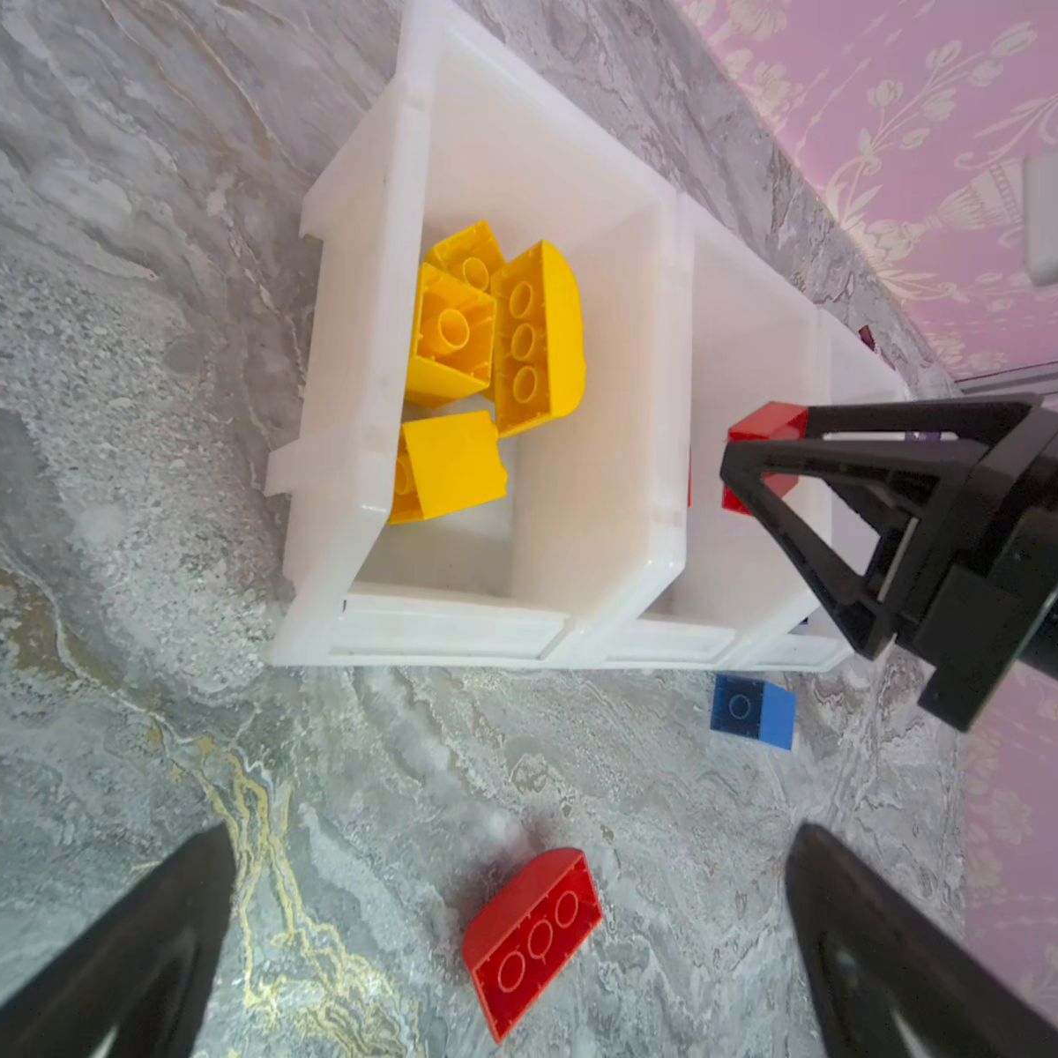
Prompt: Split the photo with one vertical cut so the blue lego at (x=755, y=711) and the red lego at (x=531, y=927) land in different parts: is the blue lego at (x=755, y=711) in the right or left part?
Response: Right

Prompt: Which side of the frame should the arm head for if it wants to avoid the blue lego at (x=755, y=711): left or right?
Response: Left

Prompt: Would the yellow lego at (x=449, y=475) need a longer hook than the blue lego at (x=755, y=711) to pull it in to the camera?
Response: No

